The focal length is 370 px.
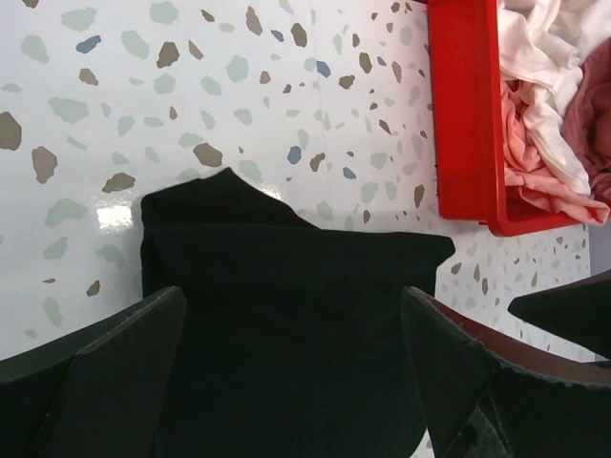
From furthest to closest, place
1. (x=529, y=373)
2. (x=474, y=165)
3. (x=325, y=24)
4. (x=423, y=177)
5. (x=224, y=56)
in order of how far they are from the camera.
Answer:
(x=423, y=177)
(x=474, y=165)
(x=325, y=24)
(x=224, y=56)
(x=529, y=373)

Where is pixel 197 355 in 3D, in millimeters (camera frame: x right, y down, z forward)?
(-76, 82, 245)

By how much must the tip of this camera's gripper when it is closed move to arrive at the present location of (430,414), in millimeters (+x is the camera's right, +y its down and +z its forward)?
(44, 31, -36)

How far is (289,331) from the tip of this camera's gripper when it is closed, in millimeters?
144

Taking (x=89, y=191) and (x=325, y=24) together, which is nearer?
(x=89, y=191)

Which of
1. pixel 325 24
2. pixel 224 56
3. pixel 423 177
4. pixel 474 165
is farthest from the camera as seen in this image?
pixel 423 177

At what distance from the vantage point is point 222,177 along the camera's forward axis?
26.6 centimetres

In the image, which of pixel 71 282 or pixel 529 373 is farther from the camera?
pixel 71 282

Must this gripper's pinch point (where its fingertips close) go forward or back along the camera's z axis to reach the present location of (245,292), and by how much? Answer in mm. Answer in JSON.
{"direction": "forward", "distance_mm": 112}

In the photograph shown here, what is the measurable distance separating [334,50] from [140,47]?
0.159 meters

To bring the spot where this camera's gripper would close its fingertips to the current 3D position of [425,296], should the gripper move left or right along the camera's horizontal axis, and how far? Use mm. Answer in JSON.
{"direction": "right", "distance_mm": 46}

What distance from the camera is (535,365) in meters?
0.070

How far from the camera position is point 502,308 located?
46.4 centimetres

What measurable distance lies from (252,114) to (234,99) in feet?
0.054

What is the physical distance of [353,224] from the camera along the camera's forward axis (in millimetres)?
334

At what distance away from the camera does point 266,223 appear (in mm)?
280

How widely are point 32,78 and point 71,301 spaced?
0.424 feet

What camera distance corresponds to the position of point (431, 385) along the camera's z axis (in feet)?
0.362

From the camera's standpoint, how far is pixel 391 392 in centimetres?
33.9

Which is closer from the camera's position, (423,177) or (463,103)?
(463,103)

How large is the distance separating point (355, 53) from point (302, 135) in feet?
0.325

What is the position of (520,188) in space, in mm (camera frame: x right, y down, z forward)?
(232, -48, 409)

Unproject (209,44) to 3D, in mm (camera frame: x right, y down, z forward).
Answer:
(-73, -133, 262)

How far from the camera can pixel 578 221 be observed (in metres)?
0.402

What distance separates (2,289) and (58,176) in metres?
0.069

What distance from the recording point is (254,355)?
0.873 ft

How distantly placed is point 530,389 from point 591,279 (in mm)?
260
